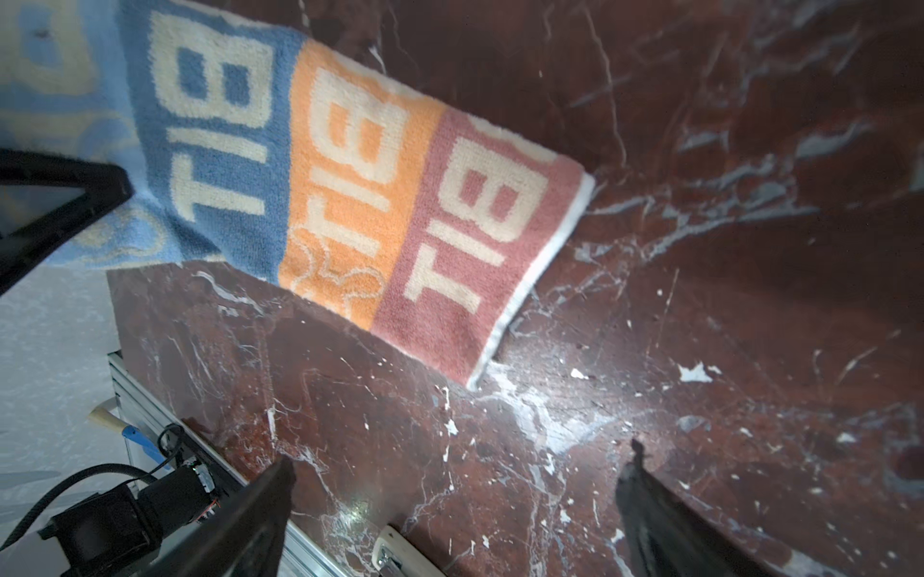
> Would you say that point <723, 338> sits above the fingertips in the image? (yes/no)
Yes
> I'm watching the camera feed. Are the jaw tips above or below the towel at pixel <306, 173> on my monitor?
Below
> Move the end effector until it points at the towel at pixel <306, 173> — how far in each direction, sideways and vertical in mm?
Left 66 mm, up 65 mm
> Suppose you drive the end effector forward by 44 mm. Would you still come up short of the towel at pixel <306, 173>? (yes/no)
Yes
